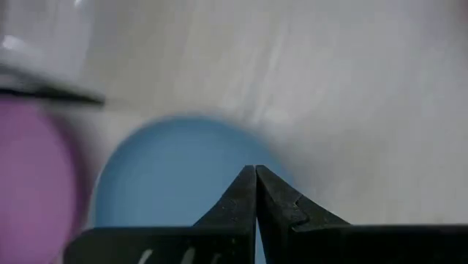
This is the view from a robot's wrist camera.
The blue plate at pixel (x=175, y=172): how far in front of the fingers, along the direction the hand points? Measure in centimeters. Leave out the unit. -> 10.2
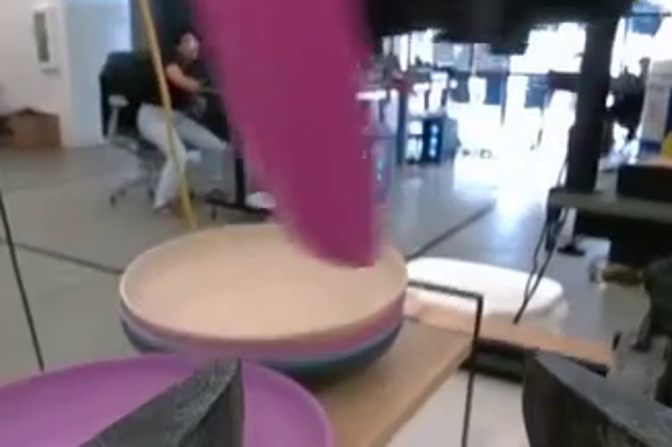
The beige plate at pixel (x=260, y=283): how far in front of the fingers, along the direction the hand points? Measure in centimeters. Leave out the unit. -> 37.7
